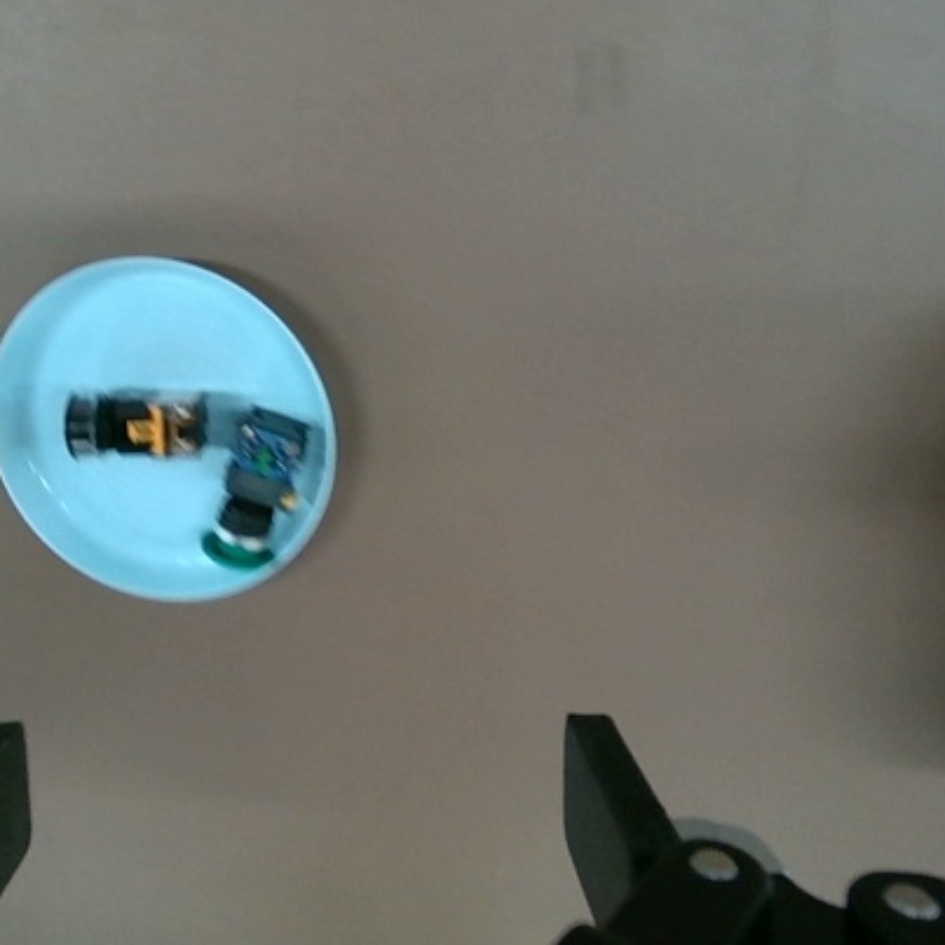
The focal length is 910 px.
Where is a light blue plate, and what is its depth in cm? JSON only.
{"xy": [130, 322], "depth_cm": 46.6}
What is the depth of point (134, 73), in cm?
43.4
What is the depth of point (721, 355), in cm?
43.4
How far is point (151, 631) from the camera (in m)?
0.52
